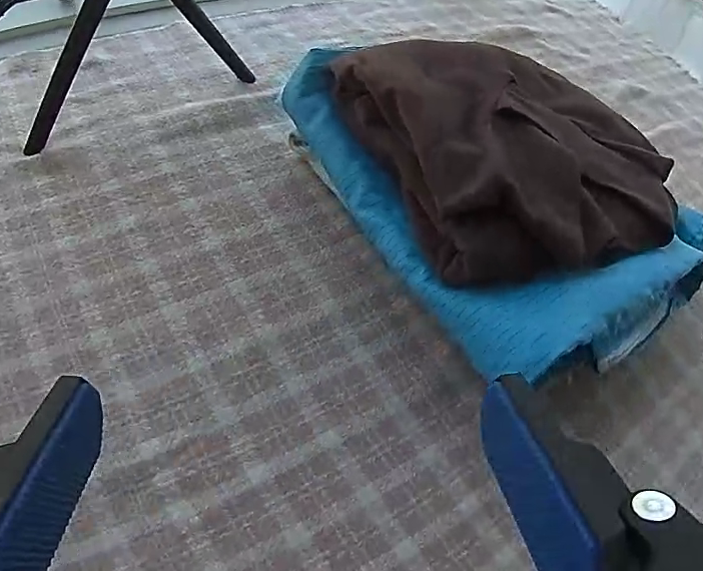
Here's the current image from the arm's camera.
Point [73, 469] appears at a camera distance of 4 in.
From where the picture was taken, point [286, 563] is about 12 in away.
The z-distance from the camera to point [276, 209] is 18 in.
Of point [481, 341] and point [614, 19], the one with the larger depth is point [614, 19].
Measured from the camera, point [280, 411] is 14 in away.
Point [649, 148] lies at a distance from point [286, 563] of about 16 in.
